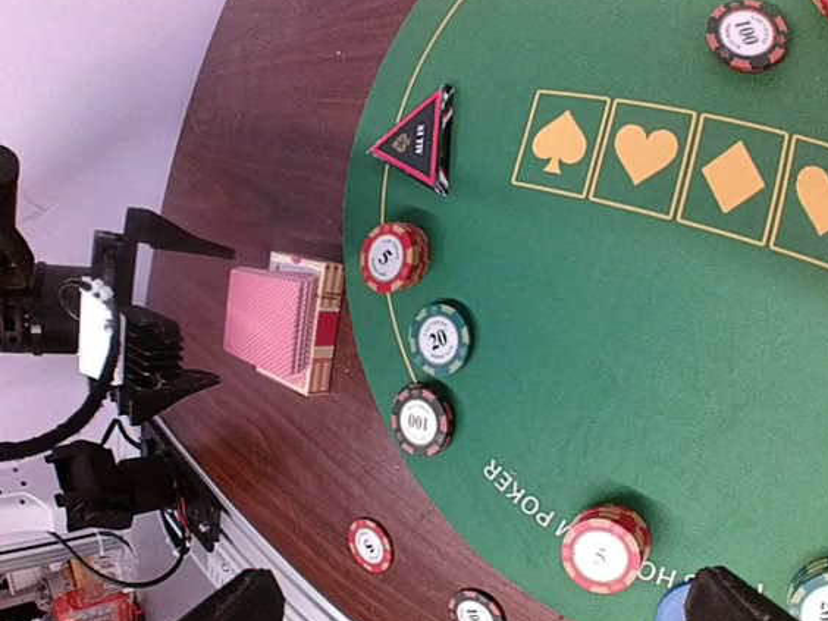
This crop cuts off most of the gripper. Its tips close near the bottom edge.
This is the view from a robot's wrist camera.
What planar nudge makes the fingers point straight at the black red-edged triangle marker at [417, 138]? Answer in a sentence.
Aligning the claw with the black red-edged triangle marker at [417, 138] in the gripper's frame takes 3.8 centimetres left and 8.6 centimetres up.
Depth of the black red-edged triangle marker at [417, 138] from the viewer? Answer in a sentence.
Relative to the camera, the black red-edged triangle marker at [417, 138] sits at a depth of 27.7 centimetres.
